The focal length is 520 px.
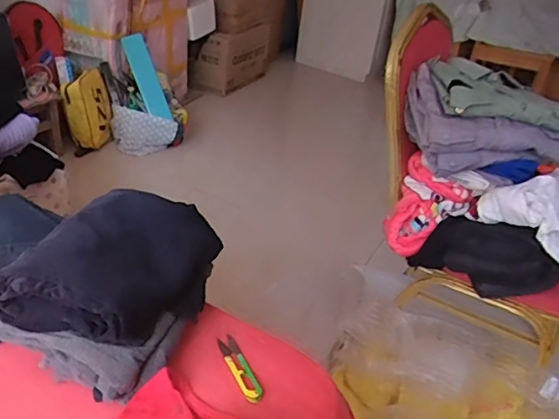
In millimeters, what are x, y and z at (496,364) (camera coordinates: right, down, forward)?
(492, 353, 1196)

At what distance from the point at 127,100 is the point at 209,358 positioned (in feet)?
6.585

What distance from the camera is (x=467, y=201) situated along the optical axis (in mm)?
1173

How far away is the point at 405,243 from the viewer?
1228mm

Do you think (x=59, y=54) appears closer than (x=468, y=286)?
No

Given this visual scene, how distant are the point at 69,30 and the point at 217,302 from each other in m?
1.643

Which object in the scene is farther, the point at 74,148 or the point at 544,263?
the point at 74,148

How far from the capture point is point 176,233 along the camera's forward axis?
726 millimetres

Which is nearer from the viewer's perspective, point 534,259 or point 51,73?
point 534,259

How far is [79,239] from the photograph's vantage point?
0.635 meters

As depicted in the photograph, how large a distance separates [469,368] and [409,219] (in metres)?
0.352

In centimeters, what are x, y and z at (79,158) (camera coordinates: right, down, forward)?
(-92.3, -23.3, 236.4)

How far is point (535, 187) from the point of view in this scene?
1.052 meters

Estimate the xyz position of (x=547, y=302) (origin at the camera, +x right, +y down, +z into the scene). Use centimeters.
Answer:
(56.7, 19.8, 111.8)

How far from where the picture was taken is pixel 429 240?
121.2 cm

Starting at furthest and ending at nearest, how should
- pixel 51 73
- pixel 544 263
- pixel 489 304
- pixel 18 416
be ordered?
pixel 51 73
pixel 489 304
pixel 544 263
pixel 18 416

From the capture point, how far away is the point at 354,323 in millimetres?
1326

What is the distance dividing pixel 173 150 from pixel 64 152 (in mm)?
486

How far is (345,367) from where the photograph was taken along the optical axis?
1248mm

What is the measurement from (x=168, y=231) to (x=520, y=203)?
720 mm

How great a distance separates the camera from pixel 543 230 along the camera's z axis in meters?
1.037

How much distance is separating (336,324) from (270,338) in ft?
2.124

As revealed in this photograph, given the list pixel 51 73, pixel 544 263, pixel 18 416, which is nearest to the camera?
pixel 18 416
